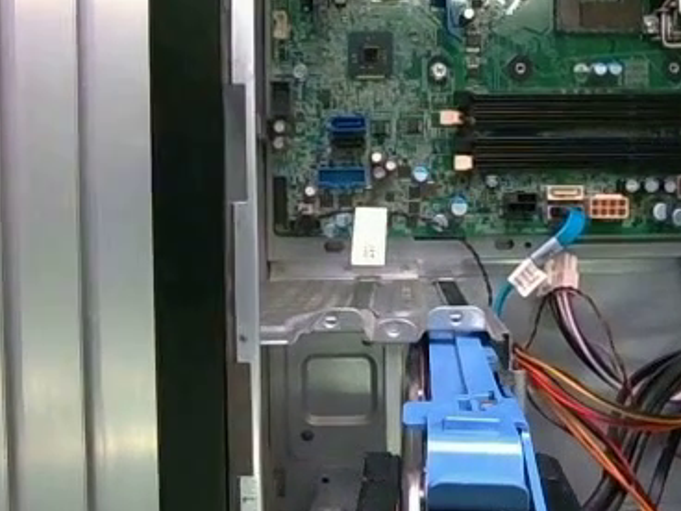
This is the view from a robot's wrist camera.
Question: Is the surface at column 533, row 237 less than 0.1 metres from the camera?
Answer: no

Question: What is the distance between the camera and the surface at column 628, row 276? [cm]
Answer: roughly 35.8 centimetres

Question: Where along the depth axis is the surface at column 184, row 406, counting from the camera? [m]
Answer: roughly 0.204 metres

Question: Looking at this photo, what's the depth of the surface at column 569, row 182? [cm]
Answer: roughly 34.2 centimetres

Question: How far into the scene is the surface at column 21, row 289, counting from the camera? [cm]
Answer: roughly 38.7 centimetres

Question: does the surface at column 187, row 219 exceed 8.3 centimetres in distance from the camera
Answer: yes

